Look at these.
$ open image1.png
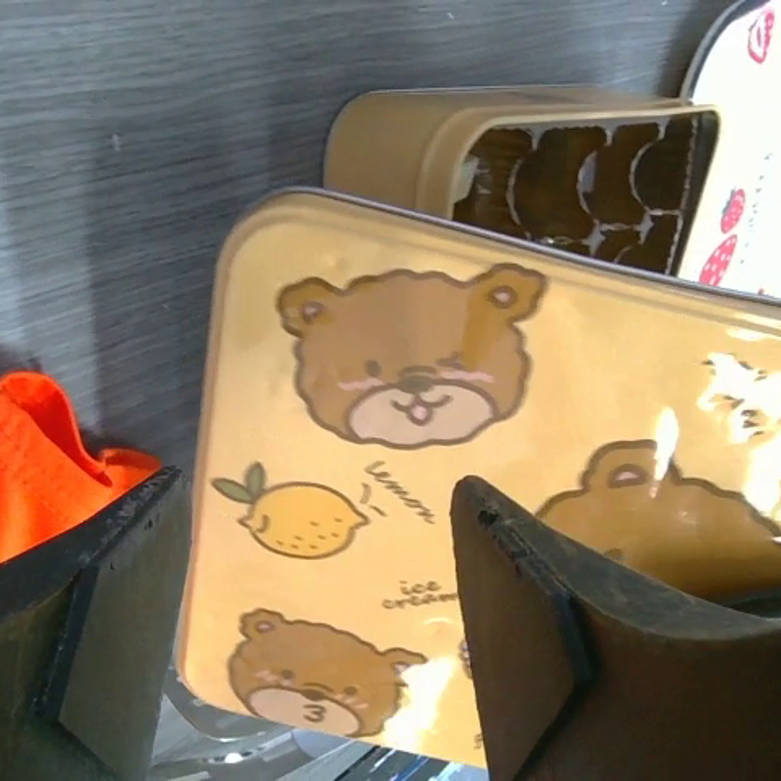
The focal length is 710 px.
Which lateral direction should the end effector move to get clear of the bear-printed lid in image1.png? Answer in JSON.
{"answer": "left"}
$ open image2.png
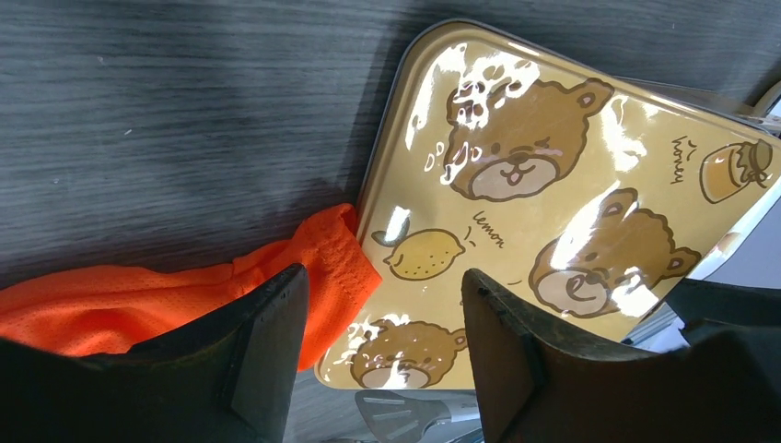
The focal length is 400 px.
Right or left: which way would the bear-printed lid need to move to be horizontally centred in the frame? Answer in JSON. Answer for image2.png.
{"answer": "left"}
